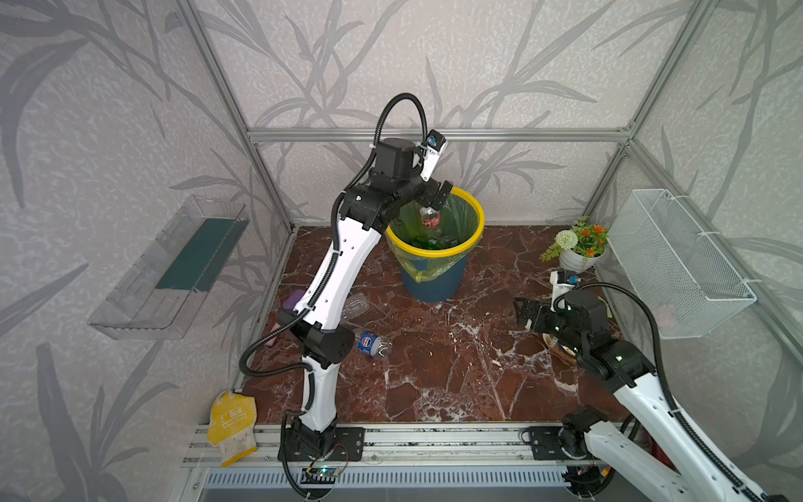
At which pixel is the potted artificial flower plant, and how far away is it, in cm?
(576, 248), 99.9 cm
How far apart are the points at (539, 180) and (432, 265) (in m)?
0.60
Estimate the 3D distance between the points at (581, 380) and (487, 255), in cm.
49.2
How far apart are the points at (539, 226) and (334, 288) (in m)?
1.00
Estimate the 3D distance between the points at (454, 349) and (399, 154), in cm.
61.5
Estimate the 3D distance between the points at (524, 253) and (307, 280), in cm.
79.8
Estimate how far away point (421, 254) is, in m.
0.77
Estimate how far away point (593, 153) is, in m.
1.05
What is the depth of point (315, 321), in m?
0.48
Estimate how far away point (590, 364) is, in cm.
52.9
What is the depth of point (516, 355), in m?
0.90
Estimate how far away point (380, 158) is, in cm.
51.9
